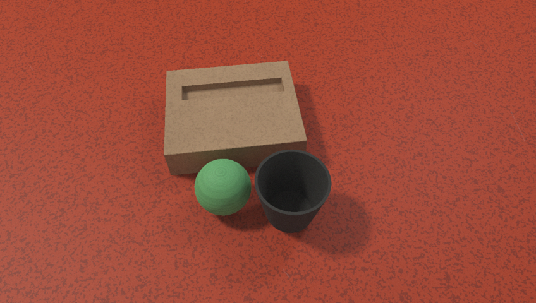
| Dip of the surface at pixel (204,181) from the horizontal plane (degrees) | 38 |
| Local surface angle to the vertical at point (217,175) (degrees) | 81 |
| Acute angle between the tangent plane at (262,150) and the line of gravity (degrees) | 0 |
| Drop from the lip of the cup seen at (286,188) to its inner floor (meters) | 0.057 |
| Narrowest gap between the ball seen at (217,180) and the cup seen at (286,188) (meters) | 0.010 |
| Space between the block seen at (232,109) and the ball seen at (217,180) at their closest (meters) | 0.012 |
